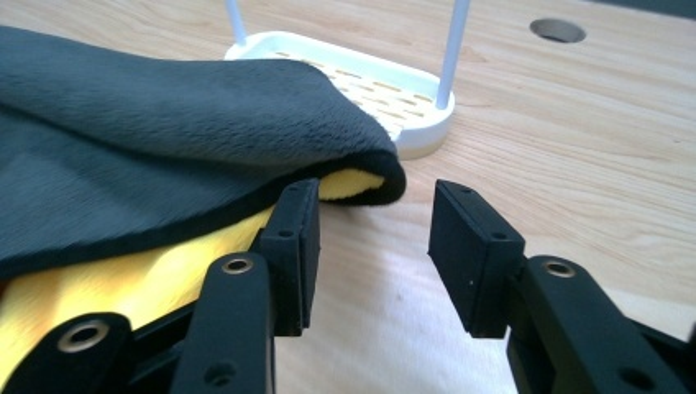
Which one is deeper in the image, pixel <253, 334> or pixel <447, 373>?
pixel <447, 373>
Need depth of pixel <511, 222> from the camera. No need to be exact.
0.19 meters
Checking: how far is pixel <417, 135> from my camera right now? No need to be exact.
0.21 meters
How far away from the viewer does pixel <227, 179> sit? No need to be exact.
0.16 meters
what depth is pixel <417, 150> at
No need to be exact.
0.22 meters
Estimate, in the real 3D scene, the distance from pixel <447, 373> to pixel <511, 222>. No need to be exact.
0.09 meters
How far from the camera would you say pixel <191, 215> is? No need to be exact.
0.16 meters
